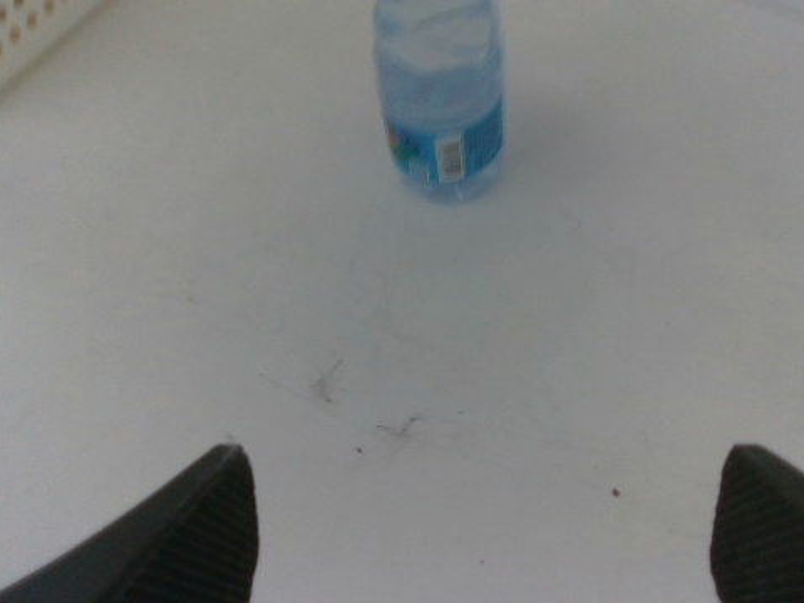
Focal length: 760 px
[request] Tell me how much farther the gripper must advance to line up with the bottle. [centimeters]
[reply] 27.3
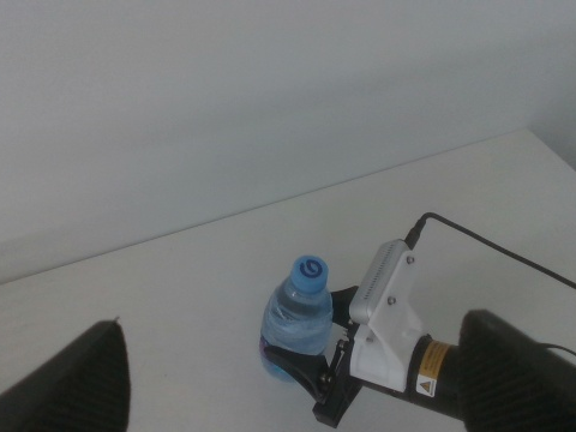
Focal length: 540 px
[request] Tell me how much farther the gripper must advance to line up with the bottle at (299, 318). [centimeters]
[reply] 31.2
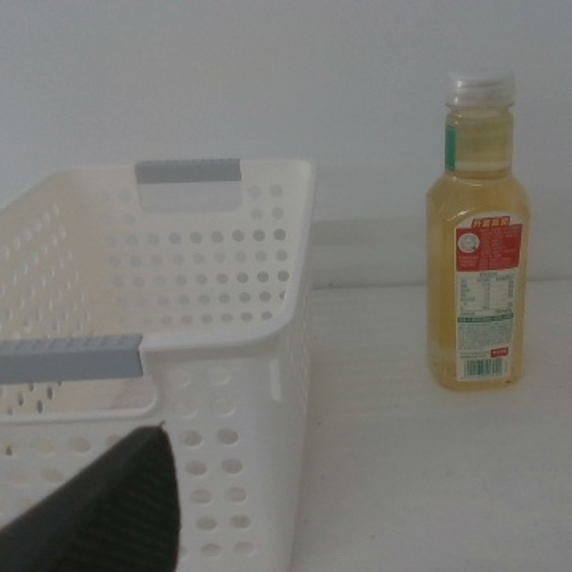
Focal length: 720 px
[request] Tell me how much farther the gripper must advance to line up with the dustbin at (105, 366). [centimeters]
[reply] 12.8
